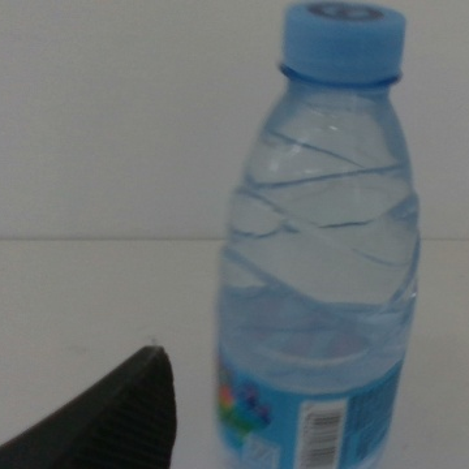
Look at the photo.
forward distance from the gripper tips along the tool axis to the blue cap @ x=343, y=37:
3.8 inches
